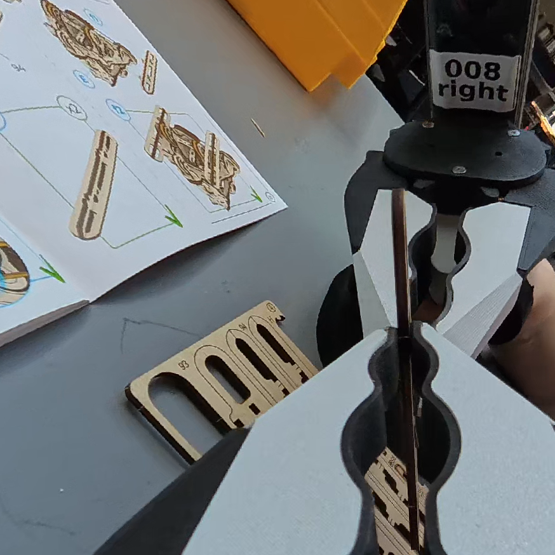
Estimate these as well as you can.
pixel (358, 54) camera distance	41.7cm
distance camera to the thin wooden strip located at (401, 268)	15.7cm
pixel (547, 185) or pixel (21, 430) nearer camera	Pixel (21, 430)
pixel (23, 298) depth	16.1cm
camera depth of pixel (459, 67)	23.1cm
